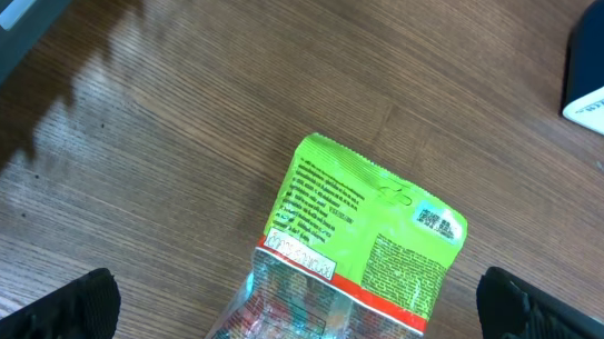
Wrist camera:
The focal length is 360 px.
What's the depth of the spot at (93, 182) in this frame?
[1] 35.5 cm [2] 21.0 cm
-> 2
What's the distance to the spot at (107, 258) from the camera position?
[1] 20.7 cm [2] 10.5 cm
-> 1
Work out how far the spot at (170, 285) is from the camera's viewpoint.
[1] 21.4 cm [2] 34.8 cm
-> 1
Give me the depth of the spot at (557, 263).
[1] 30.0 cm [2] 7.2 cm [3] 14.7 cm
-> 1
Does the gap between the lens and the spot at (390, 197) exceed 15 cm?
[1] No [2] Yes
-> 2
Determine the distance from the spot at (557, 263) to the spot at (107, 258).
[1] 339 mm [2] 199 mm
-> 1
